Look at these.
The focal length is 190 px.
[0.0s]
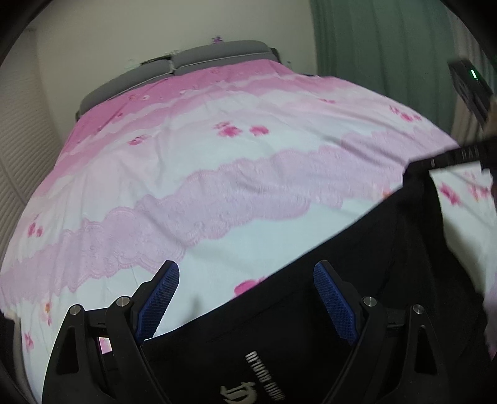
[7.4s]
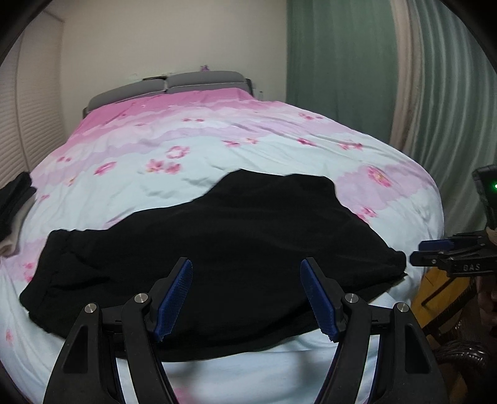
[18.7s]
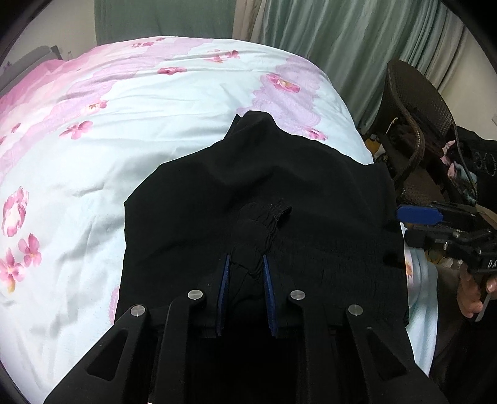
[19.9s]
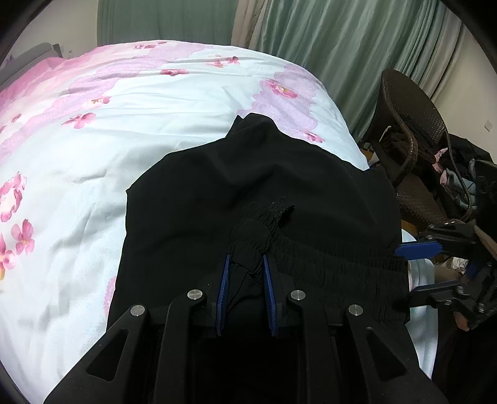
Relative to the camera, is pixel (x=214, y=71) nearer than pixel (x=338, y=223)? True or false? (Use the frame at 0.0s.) false
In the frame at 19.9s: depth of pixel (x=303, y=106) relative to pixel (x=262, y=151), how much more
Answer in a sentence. Along the depth axis, pixel (x=303, y=106) lies beyond pixel (x=262, y=151) by 14.7 cm.
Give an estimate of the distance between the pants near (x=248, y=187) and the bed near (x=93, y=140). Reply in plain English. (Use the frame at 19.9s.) Straight-line distance, the pants near (x=248, y=187) to the bed near (x=93, y=140): 18.7 cm.
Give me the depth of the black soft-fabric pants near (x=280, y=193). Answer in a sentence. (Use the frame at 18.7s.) The black soft-fabric pants near (x=280, y=193) have a depth from the camera of 19.6 cm.
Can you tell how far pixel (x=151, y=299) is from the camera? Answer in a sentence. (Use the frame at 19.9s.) The camera is separated from pixel (x=151, y=299) by 11.7 cm.
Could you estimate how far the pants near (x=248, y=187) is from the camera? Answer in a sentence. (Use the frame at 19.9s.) The pants near (x=248, y=187) sit 18.7 cm from the camera.
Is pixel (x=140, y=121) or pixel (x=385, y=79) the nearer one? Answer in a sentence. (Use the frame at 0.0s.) Of pixel (x=385, y=79) and pixel (x=140, y=121), the one nearer the lens is pixel (x=140, y=121).
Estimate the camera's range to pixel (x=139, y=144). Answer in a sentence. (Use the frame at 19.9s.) Looking through the camera, pixel (x=139, y=144) is about 17.6 cm away.
